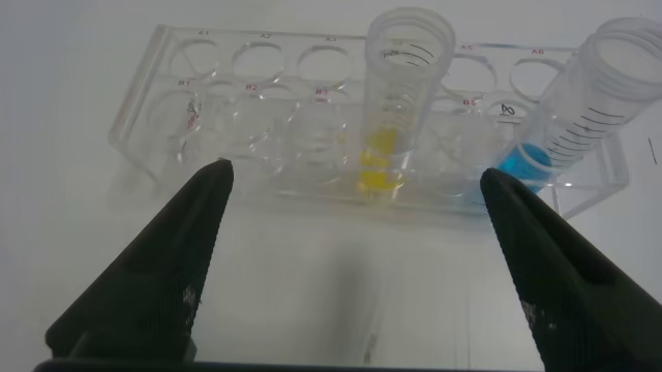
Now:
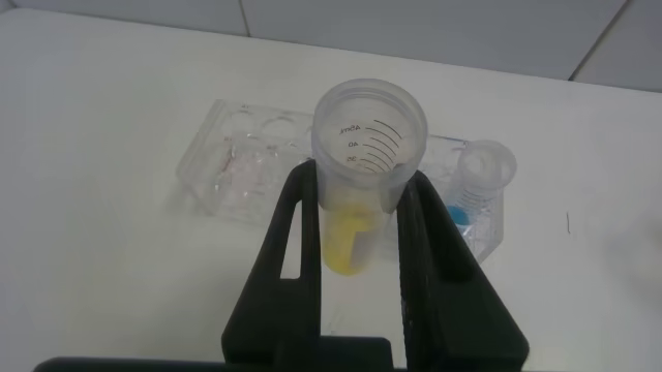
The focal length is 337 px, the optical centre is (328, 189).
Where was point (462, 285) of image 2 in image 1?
on the gripper
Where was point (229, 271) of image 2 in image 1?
[215, 272]
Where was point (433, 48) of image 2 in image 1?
out of view
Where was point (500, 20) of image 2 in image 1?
out of view
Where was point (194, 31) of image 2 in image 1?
out of view
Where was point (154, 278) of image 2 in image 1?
hidden
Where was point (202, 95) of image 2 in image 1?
[139, 32]
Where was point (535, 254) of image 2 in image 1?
[628, 198]
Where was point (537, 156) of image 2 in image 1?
hidden
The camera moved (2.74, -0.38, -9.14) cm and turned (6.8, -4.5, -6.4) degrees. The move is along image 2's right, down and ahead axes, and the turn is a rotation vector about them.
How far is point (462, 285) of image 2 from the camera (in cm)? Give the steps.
Match in image 1: it moves with the camera, so can't triangulate
Depth by eye ≈ 7.9 cm
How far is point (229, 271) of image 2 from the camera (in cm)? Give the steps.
Match in image 1: (215, 272)
Lens distortion: small
Without the rotation = (215, 272) rotated by (-6.8, 4.5, 6.4) degrees = (230, 301)
Parallax in y = 301 − 271 = 30 px
Pixels from centre = 301 − 189 = 112 px
Depth = (focal length × move down − pixels from centre × move ahead) / parallax = (337 × (-0.38) − 112 × (-9.14)) / 30 = (-128.06 − (-1023.68)) / 30 = 895.62 / 30 = 29.9 cm
